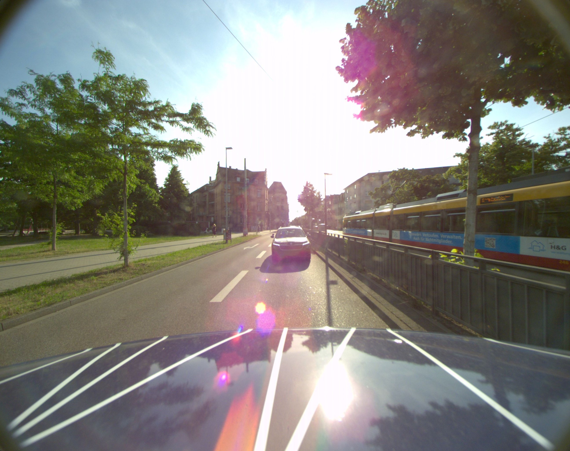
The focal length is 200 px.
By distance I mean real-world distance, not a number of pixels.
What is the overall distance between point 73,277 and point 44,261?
472cm

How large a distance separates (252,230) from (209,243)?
30038 mm

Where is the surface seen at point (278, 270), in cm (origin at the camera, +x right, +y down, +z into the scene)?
(-30, 164, 773)

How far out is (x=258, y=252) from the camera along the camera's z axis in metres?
13.2

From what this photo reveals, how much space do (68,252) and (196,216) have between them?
60.9 m

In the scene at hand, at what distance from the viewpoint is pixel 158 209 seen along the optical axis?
93.6 feet

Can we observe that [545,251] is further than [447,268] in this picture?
Yes

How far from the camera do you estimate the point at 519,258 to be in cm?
716

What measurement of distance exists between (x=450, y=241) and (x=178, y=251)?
15.5 meters

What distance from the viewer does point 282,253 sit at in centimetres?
843

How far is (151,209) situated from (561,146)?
45.5 metres

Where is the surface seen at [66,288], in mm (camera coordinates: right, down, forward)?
(-5873, 1625, 5341)

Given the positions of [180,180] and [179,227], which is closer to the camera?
[179,227]

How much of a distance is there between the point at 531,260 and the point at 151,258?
14.9 metres

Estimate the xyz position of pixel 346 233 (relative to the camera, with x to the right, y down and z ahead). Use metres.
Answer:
(8.67, 0.83, 28.77)

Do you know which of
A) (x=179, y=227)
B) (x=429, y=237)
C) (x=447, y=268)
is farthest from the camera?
(x=179, y=227)

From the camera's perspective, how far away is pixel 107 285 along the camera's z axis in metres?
5.65

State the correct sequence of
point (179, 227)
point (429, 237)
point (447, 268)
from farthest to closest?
point (179, 227)
point (429, 237)
point (447, 268)

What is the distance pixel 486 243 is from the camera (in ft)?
27.4

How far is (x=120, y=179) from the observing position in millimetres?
6903

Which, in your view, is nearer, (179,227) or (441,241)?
(441,241)

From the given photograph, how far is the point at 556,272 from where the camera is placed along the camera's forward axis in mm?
6182

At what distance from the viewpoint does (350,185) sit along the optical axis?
6973 centimetres
